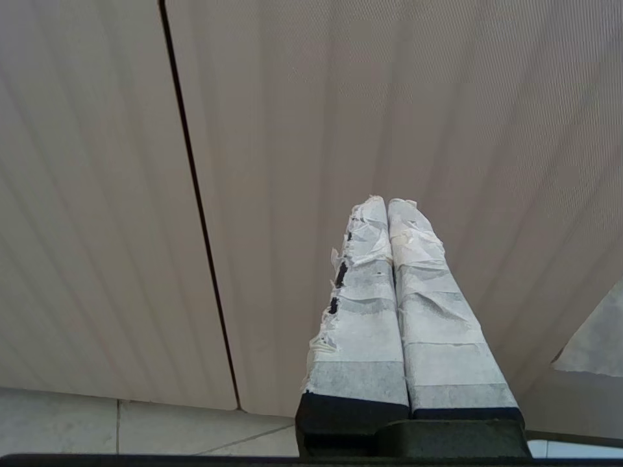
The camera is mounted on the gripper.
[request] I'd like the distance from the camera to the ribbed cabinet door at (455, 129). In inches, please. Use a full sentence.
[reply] In this image, the depth of the ribbed cabinet door at (455, 129) is roughly 12.2 in.
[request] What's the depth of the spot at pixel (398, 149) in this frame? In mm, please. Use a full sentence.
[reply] The camera sees the spot at pixel (398, 149) at a depth of 327 mm.
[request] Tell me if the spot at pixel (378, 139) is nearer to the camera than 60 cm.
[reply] Yes
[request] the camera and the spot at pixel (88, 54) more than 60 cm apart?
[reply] No
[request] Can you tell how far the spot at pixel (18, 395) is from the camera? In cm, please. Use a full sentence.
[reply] The spot at pixel (18, 395) has a depth from the camera of 74.7 cm.
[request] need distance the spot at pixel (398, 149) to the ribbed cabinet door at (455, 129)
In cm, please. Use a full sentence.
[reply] The actual distance between the spot at pixel (398, 149) and the ribbed cabinet door at (455, 129) is close to 4.6 cm.
